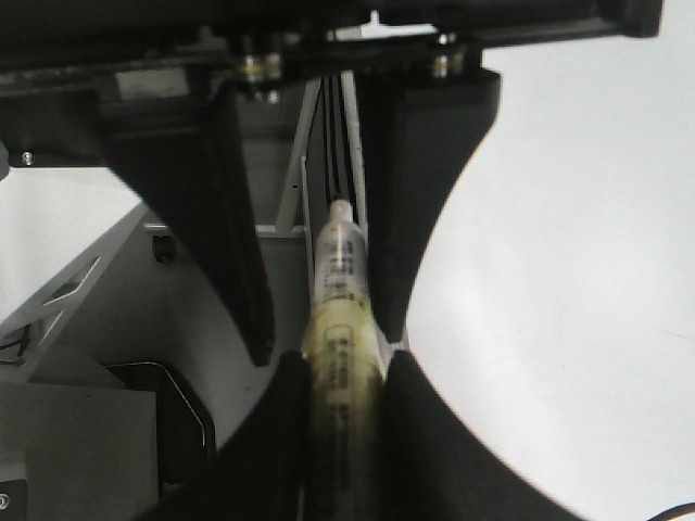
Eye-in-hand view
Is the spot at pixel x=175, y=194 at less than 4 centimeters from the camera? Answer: No
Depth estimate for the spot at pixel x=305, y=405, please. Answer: 9.4 centimeters
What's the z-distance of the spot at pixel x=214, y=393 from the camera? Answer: 106.6 centimeters
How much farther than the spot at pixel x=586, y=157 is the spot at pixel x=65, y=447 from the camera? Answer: 27.6 centimeters
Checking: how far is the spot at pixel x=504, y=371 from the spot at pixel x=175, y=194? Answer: 21.3 centimeters
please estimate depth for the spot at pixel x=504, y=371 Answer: 27.1 centimeters
